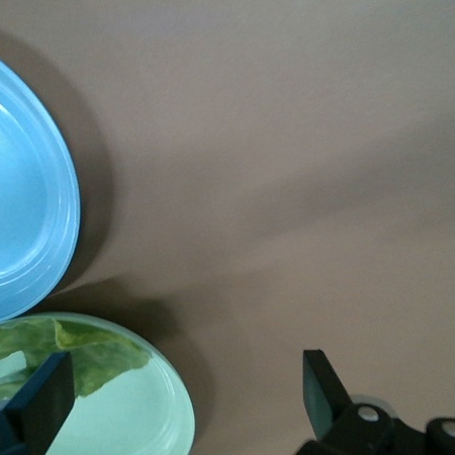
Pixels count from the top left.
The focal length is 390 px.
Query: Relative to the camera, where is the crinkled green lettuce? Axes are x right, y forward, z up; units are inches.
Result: (-3.2, 11.2, -4.0)
